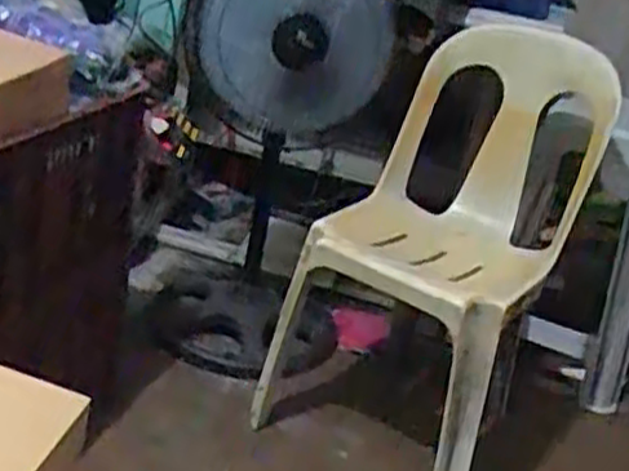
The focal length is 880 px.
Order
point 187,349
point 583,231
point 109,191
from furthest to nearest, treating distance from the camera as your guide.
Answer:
point 583,231
point 187,349
point 109,191

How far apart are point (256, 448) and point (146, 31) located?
1108 millimetres

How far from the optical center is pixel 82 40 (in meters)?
1.299

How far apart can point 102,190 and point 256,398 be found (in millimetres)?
570

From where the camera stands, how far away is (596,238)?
6.829 feet

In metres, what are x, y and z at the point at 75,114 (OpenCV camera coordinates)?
(-0.350, -0.178, 1.285)

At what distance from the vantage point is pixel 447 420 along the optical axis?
1.458 meters

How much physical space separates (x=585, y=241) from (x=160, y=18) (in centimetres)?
113.4

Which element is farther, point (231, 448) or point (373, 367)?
point (373, 367)

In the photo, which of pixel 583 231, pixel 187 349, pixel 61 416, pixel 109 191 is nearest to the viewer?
pixel 61 416

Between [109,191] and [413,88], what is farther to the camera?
[413,88]

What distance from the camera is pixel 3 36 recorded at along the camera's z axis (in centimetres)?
121.5

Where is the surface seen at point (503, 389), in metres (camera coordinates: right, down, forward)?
(0.410, 0.334, 1.921)

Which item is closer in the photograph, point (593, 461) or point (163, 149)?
point (593, 461)

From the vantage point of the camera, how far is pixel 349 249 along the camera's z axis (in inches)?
56.87

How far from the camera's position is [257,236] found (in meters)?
2.212

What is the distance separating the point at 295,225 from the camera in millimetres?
2114

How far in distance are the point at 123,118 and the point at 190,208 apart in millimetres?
869

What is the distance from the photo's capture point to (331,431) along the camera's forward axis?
5.604 ft

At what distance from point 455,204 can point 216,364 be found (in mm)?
604

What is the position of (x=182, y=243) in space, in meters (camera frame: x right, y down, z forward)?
(-0.320, 0.019, 2.138)

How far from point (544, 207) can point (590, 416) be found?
1.509 ft

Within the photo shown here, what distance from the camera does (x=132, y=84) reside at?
1404mm
